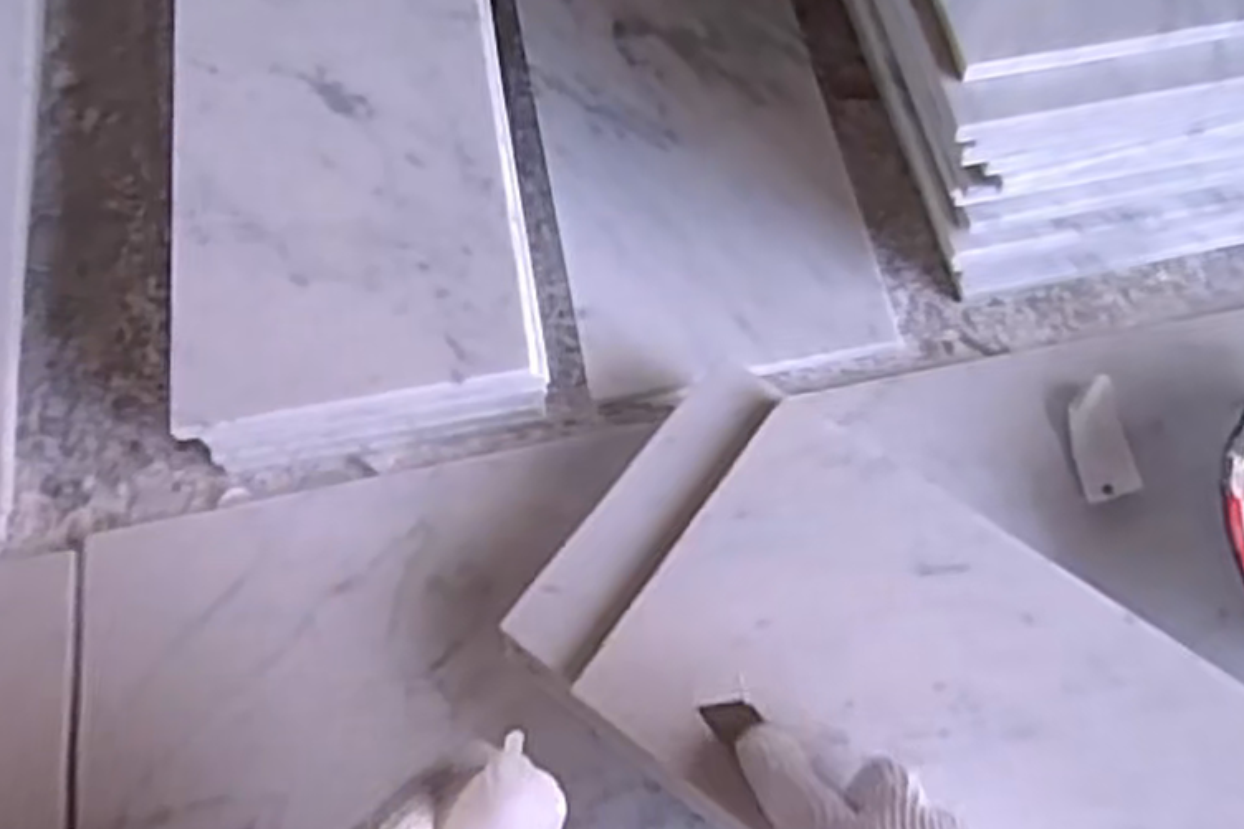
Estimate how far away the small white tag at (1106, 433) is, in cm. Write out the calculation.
Endpoints: (1082, 388), (1116, 499)
True size ≈ 5.3 cm
Size in the image = √((1116 − 1082)² + (499 − 388)²) = 116 px
Focal length ≈ 1190 px
Distance from the camera = focal length × true size ÷ size in the image = 1190 × 5.3 ÷ 116 = 54.4 cm
